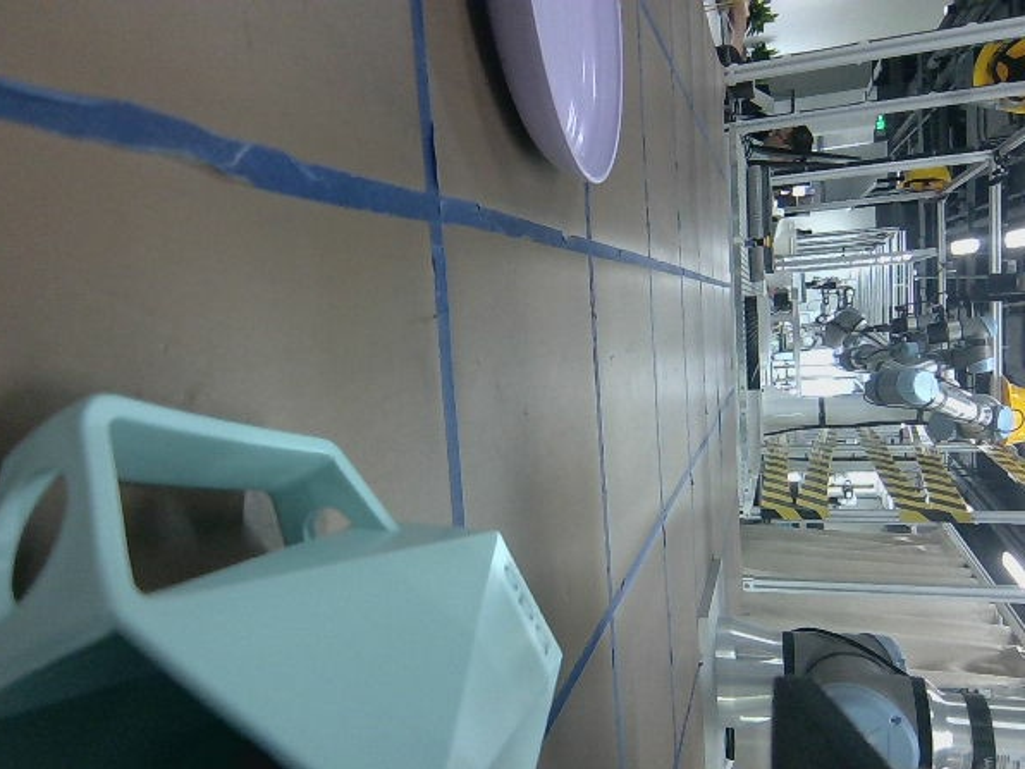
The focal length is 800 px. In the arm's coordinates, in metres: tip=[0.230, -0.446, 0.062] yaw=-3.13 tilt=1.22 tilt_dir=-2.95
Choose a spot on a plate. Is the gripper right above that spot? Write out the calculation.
Plate: pixel (561, 47)
Going straight down, the gripper lands at: (541, 702)
Gap right in the image ≈ 0.262 m
Gap up in the image ≈ 0.275 m
Image right, in the arm's axes = (cos(yaw), sin(yaw)) = (cos(-3.13), sin(-3.13)) = (-1.000, -0.012)
Image up, in the arm's axes = (-sin(yaw), cos(yaw)) = (0.012, -1.000)
Move = gap right × image right + gap up × image up = 0.262 × (-1.000, -0.012) + 0.275 × (0.012, -1.000) = (-0.259, -0.278) m
New position = tip + move = (0.230, -0.446) + (-0.259, -0.278) = (-0.029, -0.724) m
Length of the move = √((-0.259)² + (-0.278)²) = 0.380 m
Lined up (within 0.02 m)? 0.380 ≥ 0.02, so no
